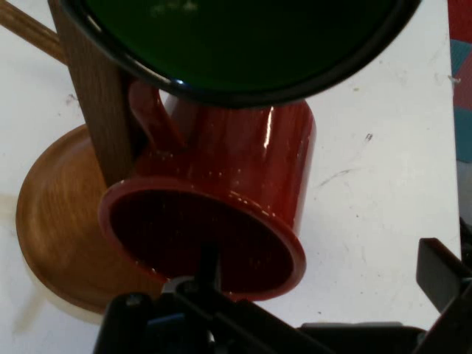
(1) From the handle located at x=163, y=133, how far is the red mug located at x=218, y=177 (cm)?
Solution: 3.1
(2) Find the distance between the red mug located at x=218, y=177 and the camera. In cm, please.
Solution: 18.4
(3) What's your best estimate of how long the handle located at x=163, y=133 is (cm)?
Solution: 3.4
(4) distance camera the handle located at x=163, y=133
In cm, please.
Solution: 18.9
